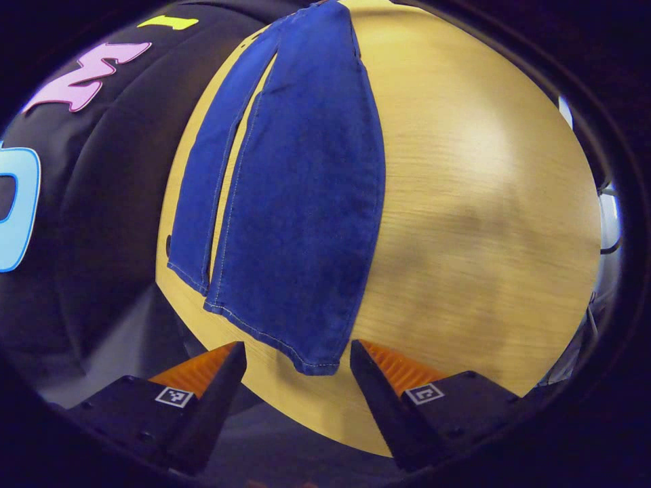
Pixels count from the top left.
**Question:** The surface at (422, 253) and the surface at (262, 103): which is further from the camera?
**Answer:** the surface at (262, 103)

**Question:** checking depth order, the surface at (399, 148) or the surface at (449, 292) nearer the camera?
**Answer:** the surface at (449, 292)

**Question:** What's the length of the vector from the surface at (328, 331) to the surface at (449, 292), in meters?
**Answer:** 0.090 metres

